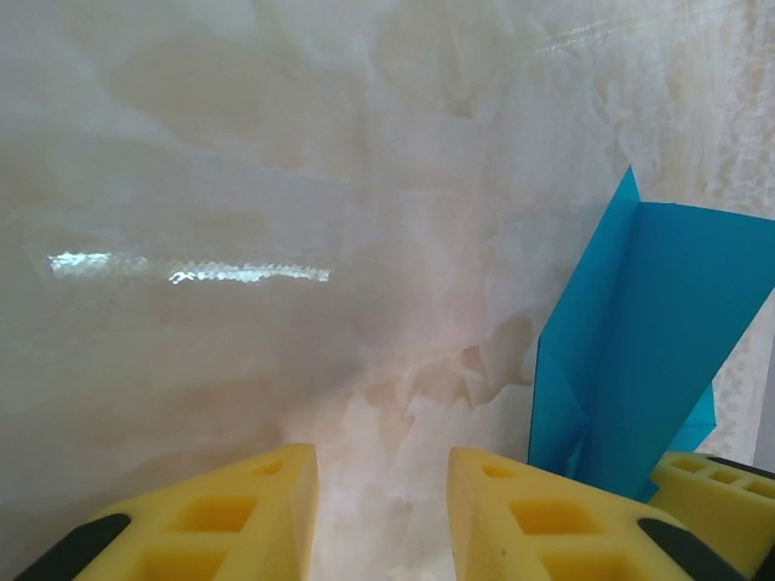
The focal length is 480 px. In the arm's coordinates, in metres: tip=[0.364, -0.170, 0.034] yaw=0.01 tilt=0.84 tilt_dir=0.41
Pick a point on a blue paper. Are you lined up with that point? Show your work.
Blue paper: pixel (671, 279)
Where the gripper would land if lowered straight down: (325, 438)
Offset right in the picture ≈ 0.142 m
Offset up in the picture ≈ 0.027 m
Picture right, in the arm's axes = (cos(yaw), sin(yaw)) = (cos(0.01), sin(0.01)) = (1.000, 0.010)
Picture up, in the arm's axes = (-sin(yaw), cos(yaw)) = (-0.010, 1.000)
Move = offset right · picture right + offset up · picture up = 0.142 · (1.000, 0.010) + 0.027 · (-0.010, 1.000) = (0.142, 0.028) m
Target = tip + move = (0.364, -0.170) + (0.142, 0.028) = (0.506, -0.142) m
Distance to move = √(0.142² + 0.028²) = 0.145 m
Lined up (within 0.02 m)? 0.145 ≥ 0.02, so no
